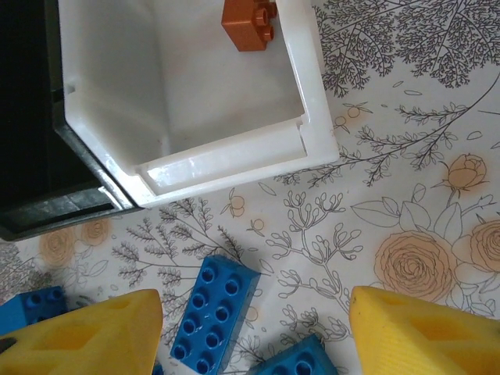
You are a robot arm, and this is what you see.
(1) Turned upside down, would this picture show the blue lego near [30, 308] on the gripper's left?
A. yes
B. no
Solution: B
(2) With x set to the orange-brown brick near [245, 17]'s center column, would img[:, :x] contain the blue lego near [30, 308]'s center?
A. no
B. yes
Solution: B
